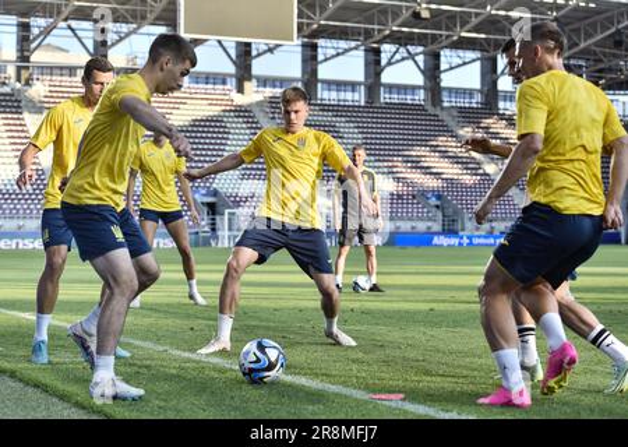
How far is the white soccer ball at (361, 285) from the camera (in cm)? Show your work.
Endpoints: (352, 283), (371, 283)
Real span ≈ 30.3 cm
Span in the image = 371 − 352 = 19 px
Focal length ≈ 950 px
Distance = focal length × real span ÷ span in the image = 950 × 30.3 ÷ 19 = 1515.0 cm
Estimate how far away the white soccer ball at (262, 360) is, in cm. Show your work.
Endpoints: (238, 360), (286, 360)
Real span ≈ 30.7 cm
Span in the image = 286 − 238 = 48 px
Distance = focal length × real span ÷ span in the image = 950 × 30.7 ÷ 48 = 607.6 cm
